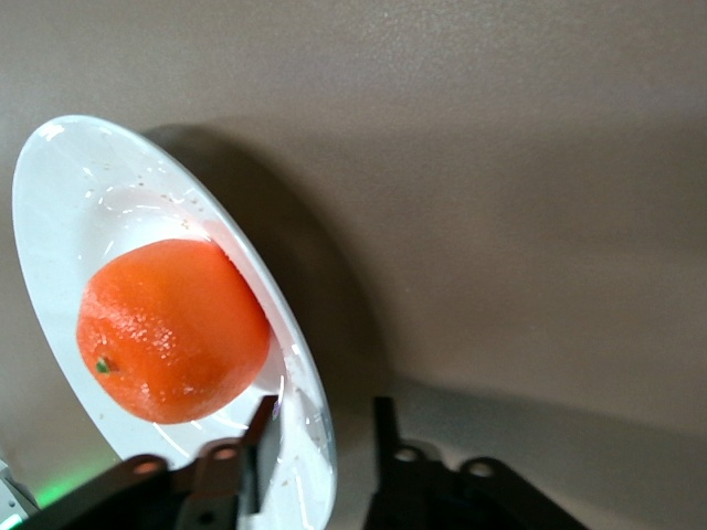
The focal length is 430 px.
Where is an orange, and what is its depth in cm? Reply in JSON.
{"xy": [172, 330], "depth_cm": 15.0}
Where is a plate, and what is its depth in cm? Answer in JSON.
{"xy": [99, 193], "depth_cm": 20.2}
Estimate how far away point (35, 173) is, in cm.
20.0
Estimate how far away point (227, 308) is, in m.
0.16
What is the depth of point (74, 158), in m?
0.18
